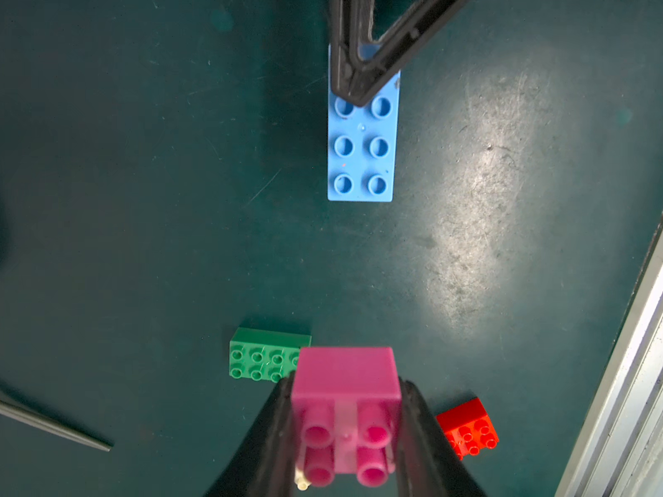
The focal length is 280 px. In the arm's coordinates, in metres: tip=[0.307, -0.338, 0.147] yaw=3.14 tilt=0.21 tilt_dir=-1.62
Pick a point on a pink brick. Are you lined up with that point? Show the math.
Pink brick: at (345, 373)
Where the gripper would land: (350, 398)
Offset right in the image ≈ -0.002 m
Offset up in the image ≈ 0.013 m
Image right, in the arm's axes = (cos(yaw), sin(yaw)) = (cos(3.14), sin(3.14)) = (-1.000, 0.002)
Image up, in the arm's axes = (-sin(yaw), cos(yaw)) = (-0.002, -1.000)
Move = offset right · image right + offset up · image up = -0.002 · (-1.000, 0.002) + 0.013 · (-0.002, -1.000) = (0.002, -0.013) m
New position = tip + move = (0.307, -0.338) + (0.002, -0.013) = (0.309, -0.351) m
Distance to move = √(0.002² + (-0.013)²) = 0.013 m
Lined up (within 0.02 m)? 0.013 < 0.02, so yes
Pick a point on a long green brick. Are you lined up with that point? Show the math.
Long green brick: at (263, 358)
Where the gripper would land: (350, 398)
Offset right in the image ≈ -0.068 m
Offset up in the image ≈ -0.071 m, ignoring height (the point only appears above the landing spot because of the viewpoint)
Image right, in the arm's axes = (cos(yaw), sin(yaw)) = (cos(3.14), sin(3.14)) = (-1.000, 0.002)
Image up, in the arm's axes = (-sin(yaw), cos(yaw)) = (-0.002, -1.000)
Move = offset right · image right + offset up · image up = -0.068 · (-1.000, 0.002) + (-0.071) · (-0.002, -1.000) = (0.068, 0.071) m
New position = tip + move = (0.307, -0.338) + (0.068, 0.071) = (0.375, -0.267) m
Distance to move = √(0.068² + 0.071²) = 0.098 m
Lined up (within 0.02 m)? 0.098 ≥ 0.02, so no
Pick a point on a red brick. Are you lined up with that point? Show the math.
Red brick: at (468, 427)
Where the gripper would land: (350, 398)
Offset right in the image ≈ 0.106 m
Offset up in the image ≈ -0.144 m
Image right, in the arm's axes = (cos(yaw), sin(yaw)) = (cos(3.14), sin(3.14)) = (-1.000, 0.002)
Image up, in the arm's axes = (-sin(yaw), cos(yaw)) = (-0.002, -1.000)
Move = offset right · image right + offset up · image up = 0.106 · (-1.000, 0.002) + (-0.144) · (-0.002, -1.000) = (-0.106, 0.144) m
New position = tip + move = (0.307, -0.338) + (-0.106, 0.144) = (0.201, -0.194) m
Distance to move = √((-0.106)² + 0.144²) = 0.179 m
Lined up (within 0.02 m)? 0.179 ≥ 0.02, so no
